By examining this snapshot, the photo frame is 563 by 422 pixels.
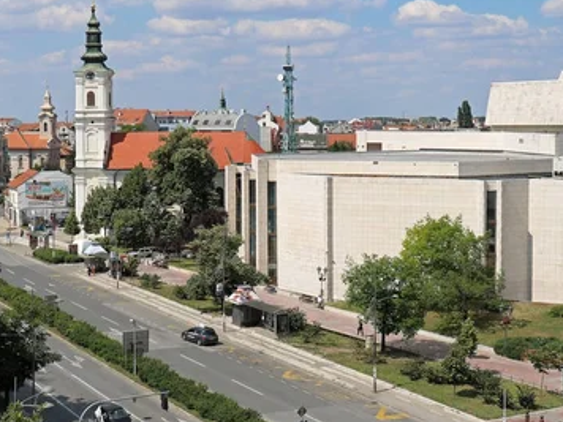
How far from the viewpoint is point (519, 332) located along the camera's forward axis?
72.0m

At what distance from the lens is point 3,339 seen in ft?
165

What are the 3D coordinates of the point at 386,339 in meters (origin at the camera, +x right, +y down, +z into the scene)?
(7.78, 9.51, 72.71)

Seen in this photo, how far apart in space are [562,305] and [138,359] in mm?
34864

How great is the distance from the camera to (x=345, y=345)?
2750 inches

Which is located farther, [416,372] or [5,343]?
[416,372]

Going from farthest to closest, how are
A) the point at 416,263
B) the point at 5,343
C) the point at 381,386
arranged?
the point at 416,263, the point at 381,386, the point at 5,343

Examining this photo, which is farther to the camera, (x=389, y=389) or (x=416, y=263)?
(x=416, y=263)

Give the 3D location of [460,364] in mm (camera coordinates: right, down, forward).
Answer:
(10578, 9071, 58114)

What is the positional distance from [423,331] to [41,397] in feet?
101

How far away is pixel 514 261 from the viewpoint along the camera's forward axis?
3159 inches

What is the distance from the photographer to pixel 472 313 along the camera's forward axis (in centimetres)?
7526

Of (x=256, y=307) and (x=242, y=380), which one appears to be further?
(x=256, y=307)

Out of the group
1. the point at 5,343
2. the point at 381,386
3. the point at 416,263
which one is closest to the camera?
the point at 5,343

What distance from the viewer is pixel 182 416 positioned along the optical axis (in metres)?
53.2

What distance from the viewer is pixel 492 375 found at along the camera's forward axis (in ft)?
193

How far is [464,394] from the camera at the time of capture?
187 feet

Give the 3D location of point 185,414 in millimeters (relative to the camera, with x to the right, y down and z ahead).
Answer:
(-5296, 11316, 53532)

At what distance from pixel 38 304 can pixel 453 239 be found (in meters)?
33.2

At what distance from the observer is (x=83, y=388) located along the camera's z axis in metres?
58.4

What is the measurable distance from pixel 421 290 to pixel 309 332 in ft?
31.4

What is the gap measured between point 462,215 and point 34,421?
204 feet

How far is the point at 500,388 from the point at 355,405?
8721 mm
